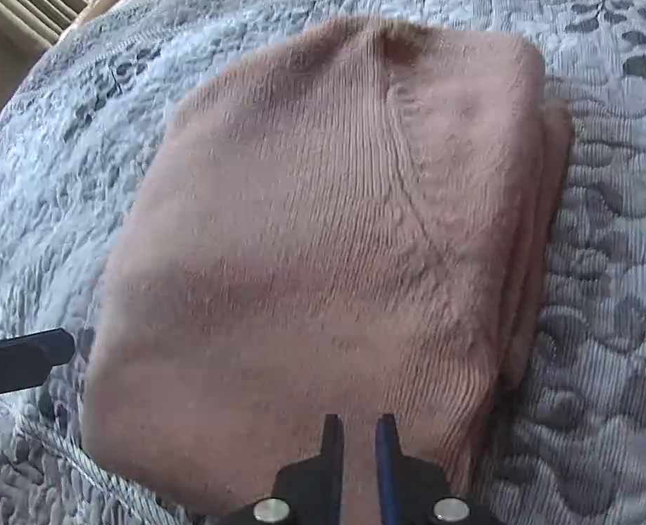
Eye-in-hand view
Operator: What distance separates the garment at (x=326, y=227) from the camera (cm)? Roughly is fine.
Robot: ~17 cm
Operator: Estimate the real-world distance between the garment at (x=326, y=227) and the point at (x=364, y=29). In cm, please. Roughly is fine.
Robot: ~12 cm
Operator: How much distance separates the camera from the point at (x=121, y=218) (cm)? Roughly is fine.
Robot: ~33 cm
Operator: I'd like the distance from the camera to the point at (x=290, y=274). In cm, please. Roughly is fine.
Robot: ~17 cm
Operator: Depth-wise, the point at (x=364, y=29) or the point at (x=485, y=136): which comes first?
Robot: The point at (x=485, y=136)
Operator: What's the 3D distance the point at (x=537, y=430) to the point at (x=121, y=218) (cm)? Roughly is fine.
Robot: ~33 cm
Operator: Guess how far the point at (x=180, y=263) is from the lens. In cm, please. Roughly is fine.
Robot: ~20 cm
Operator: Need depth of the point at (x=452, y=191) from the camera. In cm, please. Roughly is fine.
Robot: ~16 cm
